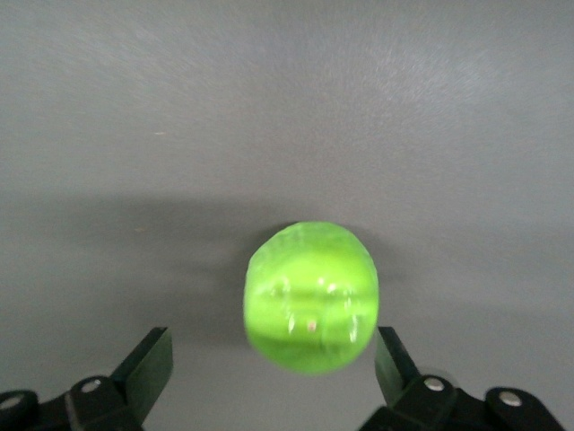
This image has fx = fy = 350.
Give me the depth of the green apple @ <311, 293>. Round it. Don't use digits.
six inches

